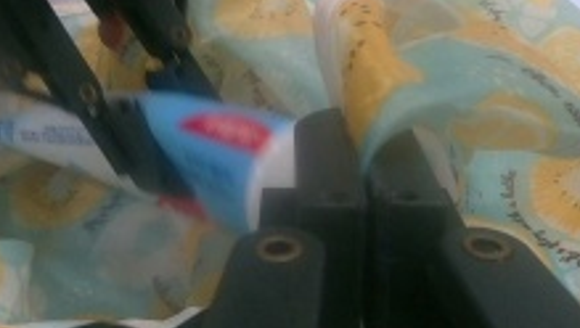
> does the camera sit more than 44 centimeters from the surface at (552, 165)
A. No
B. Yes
A.
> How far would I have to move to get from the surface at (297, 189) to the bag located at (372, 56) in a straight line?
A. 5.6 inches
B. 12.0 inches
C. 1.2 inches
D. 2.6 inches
C.
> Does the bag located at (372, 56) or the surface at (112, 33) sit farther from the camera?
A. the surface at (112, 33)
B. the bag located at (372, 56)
A.
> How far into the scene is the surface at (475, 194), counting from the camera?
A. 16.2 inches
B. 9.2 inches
B.
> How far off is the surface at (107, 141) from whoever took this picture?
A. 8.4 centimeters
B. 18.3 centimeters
B.
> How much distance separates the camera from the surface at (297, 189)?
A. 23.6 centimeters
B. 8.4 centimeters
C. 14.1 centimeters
B.
